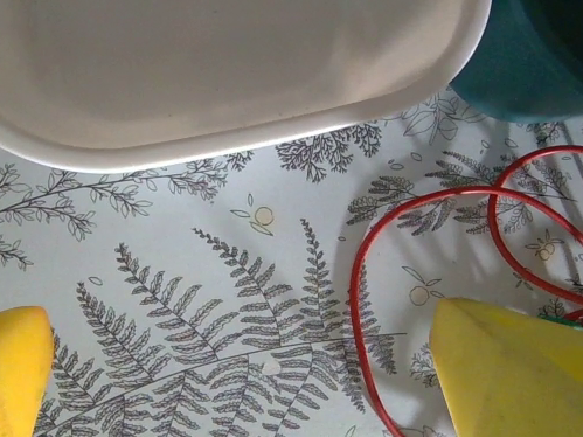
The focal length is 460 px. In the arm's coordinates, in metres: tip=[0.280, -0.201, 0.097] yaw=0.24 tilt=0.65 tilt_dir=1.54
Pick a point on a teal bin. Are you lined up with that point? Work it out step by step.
Teal bin: at (533, 70)
Spot straight below the gripper: (196, 285)
Gap right in the image ≈ 0.103 m
Gap up in the image ≈ 0.069 m
Image right, in the arm's axes = (cos(yaw), sin(yaw)) = (cos(0.24), sin(0.24)) = (0.971, 0.238)
Image up, in the arm's axes = (-sin(yaw), cos(yaw)) = (-0.238, 0.971)
Move = gap right × image right + gap up × image up = 0.103 × (0.971, 0.238) + 0.069 × (-0.238, 0.971) = (0.084, 0.092) m
Target = tip + move = (0.280, -0.201) + (0.084, 0.092) = (0.364, -0.109) m
Distance to move = √(0.084² + 0.092²) = 0.125 m
Lined up (within 0.02 m)? 0.125 ≥ 0.02, so no
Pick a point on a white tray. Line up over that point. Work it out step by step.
White tray: at (115, 23)
Spot straight below the gripper: (196, 285)
Gap right in the image ≈ -0.033 m
Gap up in the image ≈ 0.101 m
Image right, in the arm's axes = (cos(yaw), sin(yaw)) = (cos(0.24), sin(0.24)) = (0.971, 0.238)
Image up, in the arm's axes = (-sin(yaw), cos(yaw)) = (-0.238, 0.971)
Move = gap right × image right + gap up × image up = -0.033 × (0.971, 0.238) + 0.101 × (-0.238, 0.971) = (-0.056, 0.090) m
Target = tip + move = (0.280, -0.201) + (-0.056, 0.090) = (0.224, -0.111) m
Distance to move = √((-0.056)² + 0.090²) = 0.106 m
Lined up already (within 0.02 m)? 0.106 ≥ 0.02, so no
